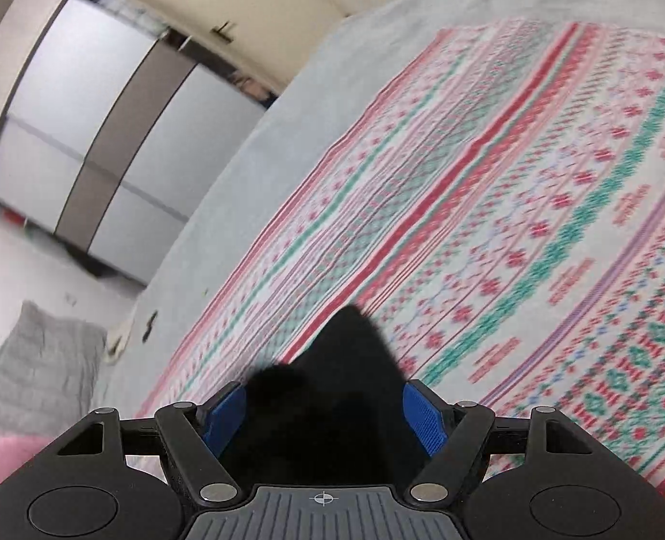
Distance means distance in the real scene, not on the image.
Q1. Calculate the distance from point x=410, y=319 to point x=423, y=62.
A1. 0.43 metres

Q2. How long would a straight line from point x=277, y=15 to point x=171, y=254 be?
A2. 1.62 metres

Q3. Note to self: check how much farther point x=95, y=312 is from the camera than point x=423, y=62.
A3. 1.34 metres

